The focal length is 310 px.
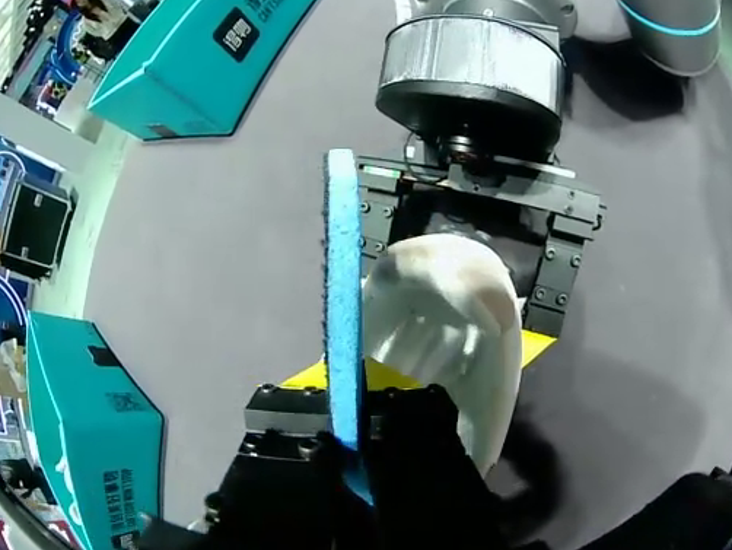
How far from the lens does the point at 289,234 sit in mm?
258

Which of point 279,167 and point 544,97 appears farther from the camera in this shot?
point 279,167

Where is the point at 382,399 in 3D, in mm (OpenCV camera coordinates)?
(5, 38, 90)

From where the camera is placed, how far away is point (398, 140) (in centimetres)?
23.6

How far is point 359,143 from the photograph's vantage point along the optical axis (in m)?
0.249

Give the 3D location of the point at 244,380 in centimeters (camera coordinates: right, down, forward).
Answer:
(-10.9, 9.7, 25.2)

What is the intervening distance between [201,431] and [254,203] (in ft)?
0.808

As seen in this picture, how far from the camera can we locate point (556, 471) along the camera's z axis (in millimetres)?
152

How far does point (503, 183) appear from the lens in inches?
4.93

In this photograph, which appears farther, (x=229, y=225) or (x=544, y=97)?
(x=229, y=225)

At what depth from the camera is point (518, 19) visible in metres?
0.091

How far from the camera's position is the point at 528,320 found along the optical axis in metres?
0.136

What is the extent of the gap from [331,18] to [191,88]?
21.0cm

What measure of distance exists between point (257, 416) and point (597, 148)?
0.267m

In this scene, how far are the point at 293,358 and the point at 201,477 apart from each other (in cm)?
20.9

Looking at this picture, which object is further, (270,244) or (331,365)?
(270,244)

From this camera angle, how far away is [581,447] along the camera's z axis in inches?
5.89
